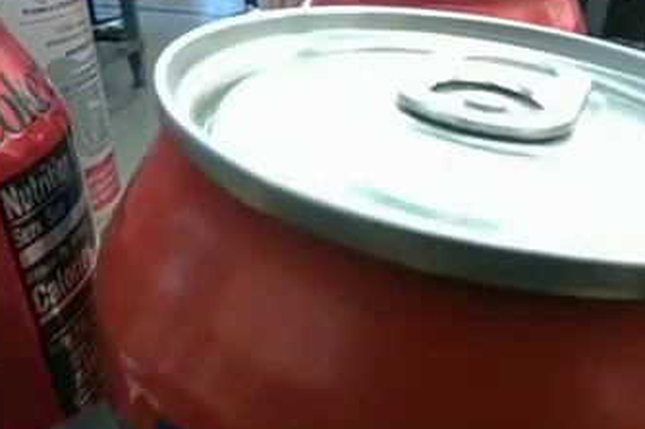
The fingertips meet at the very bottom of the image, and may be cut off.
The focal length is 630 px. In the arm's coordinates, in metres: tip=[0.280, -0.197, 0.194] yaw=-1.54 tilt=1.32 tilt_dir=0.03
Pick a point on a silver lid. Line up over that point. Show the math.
Silver lid: pixel (642, 223)
Spot straight below the gripper: (400, 403)
Gap right in the image ≈ 0.016 m
Gap up in the image ≈ -0.033 m (measured in the arm's xy plane; from this camera angle, the point appears above the landing spot)
Image right, in the arm's axes = (cos(yaw), sin(yaw)) = (cos(-1.54), sin(-1.54)) = (0.031, -1.000)
Image up, in the arm's axes = (-sin(yaw), cos(yaw)) = (1.000, 0.031)
Move = gap right × image right + gap up × image up = 0.016 × (0.031, -1.000) + (-0.033) × (1.000, 0.031) = (-0.033, -0.017) m
New position = tip + move = (0.280, -0.197) + (-0.033, -0.017) = (0.247, -0.214) m
Distance to move = √((-0.033)² + (-0.017)²) = 0.037 m
Already lined up (within 0.02 m)? 0.037 ≥ 0.02, so no
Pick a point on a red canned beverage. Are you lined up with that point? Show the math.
Red canned beverage: pixel (462, 335)
Spot straight below the gripper: (400, 403)
Gap right in the image ≈ 0.000 m
Gap up in the image ≈ -0.042 m (measured in the arm's xy plane; from this camera angle, the point appears above the landing spot)
Image right, in the arm's axes = (cos(yaw), sin(yaw)) = (cos(-1.54), sin(-1.54)) = (0.031, -1.000)
Image up, in the arm's axes = (-sin(yaw), cos(yaw)) = (1.000, 0.031)
Move = gap right × image right + gap up × image up = 0.000 × (0.031, -1.000) + (-0.042) × (1.000, 0.031) = (-0.042, -0.001) m
New position = tip + move = (0.280, -0.197) + (-0.042, -0.001) = (0.238, -0.198) m
Distance to move = √((-0.042)² + (-0.001)²) = 0.042 m
Lined up (within 0.02 m)? 0.042 ≥ 0.02, so no
